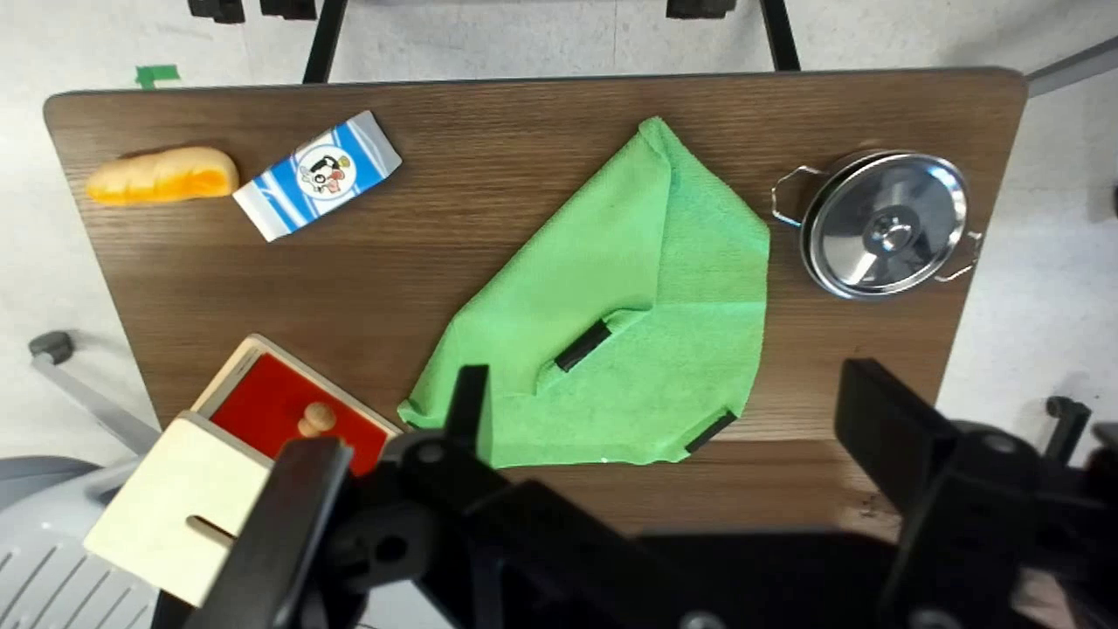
The bread roll: how wide in cm? Roughly is fine. Leave out the unit.
3
At what distance from the camera does the bread roll appear in cm? Roughly is fine. Leave out the unit.
42
Compute the real length of the bread roll. Use cm. Roughly is fine. Leave out the unit.
10
From the camera, how far is the lidded metal pot in cm? Roughly is fine. Leave out the unit.
41
